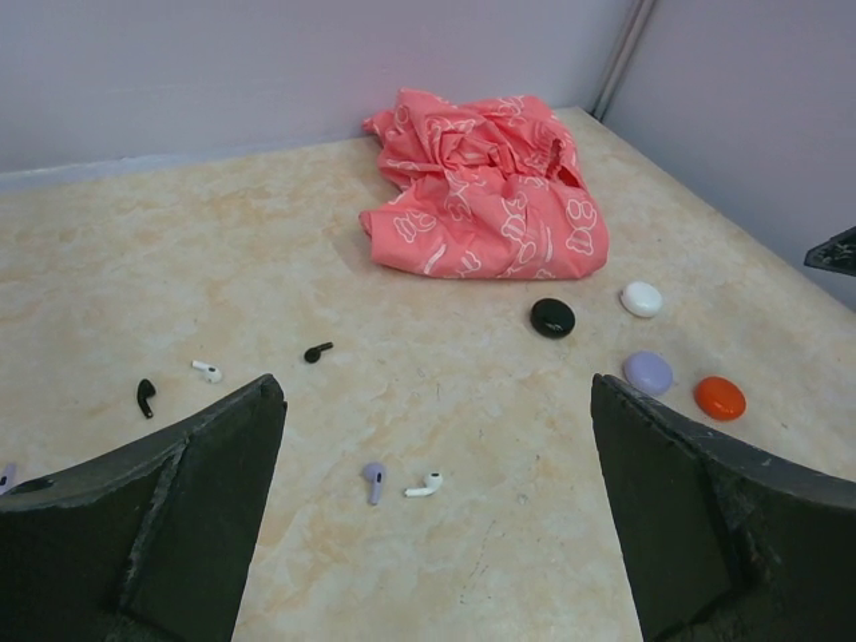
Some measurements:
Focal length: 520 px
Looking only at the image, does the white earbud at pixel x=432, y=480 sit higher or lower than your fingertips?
Lower
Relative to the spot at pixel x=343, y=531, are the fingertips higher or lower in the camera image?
Higher
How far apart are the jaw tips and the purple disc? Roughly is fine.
44 cm
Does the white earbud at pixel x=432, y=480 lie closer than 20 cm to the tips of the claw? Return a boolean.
False
